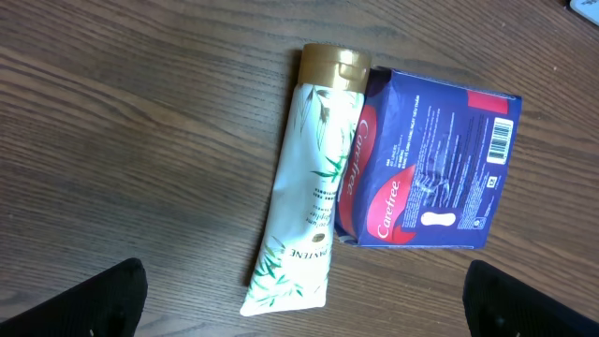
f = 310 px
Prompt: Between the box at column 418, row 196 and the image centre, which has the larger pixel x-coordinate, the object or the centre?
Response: the object

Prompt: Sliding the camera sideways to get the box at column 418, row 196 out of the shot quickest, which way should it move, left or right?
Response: left

